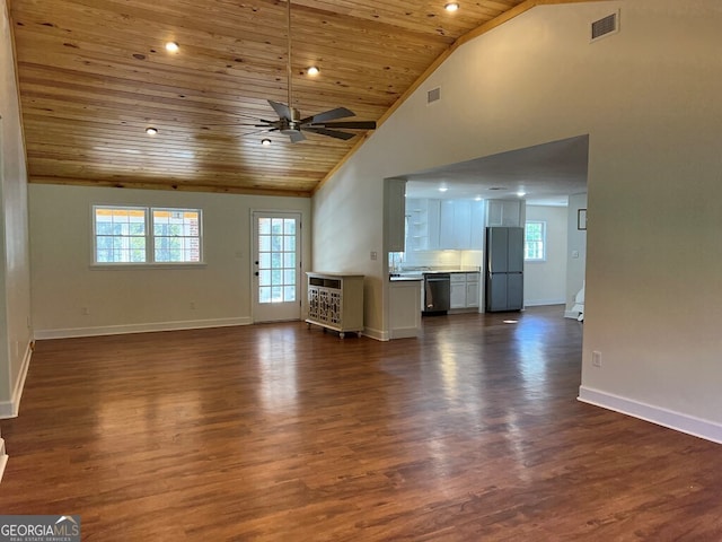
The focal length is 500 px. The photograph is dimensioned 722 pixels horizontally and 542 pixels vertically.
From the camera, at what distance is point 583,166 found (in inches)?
218

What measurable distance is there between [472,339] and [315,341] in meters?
2.18

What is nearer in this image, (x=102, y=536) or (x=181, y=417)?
(x=102, y=536)

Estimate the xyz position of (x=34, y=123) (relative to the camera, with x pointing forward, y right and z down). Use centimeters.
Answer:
(562, -369, -166)

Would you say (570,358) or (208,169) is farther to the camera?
(208,169)

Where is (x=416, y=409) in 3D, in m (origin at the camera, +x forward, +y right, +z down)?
(3.94, 0.44, 1.09)

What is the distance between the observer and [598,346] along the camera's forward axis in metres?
4.02

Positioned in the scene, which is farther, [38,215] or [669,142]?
[38,215]

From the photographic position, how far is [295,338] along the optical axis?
709 centimetres

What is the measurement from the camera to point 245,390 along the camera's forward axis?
447cm

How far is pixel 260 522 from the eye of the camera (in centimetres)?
232

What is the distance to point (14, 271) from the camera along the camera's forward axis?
165 inches

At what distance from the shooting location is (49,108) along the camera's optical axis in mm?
5371

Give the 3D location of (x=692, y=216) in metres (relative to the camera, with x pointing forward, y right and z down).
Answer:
(3.37, 2.24, -0.37)

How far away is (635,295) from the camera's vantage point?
374 centimetres

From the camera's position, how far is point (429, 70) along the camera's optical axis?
5.66 m

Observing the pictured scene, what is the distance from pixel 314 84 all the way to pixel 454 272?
197 inches

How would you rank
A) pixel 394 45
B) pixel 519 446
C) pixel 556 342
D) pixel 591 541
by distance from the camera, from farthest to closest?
pixel 556 342
pixel 394 45
pixel 519 446
pixel 591 541

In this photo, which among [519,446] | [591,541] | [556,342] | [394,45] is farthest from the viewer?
[556,342]

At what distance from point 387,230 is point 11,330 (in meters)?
4.28

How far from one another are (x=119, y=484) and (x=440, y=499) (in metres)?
1.71

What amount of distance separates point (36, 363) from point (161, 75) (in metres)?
3.40

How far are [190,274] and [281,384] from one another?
398 cm
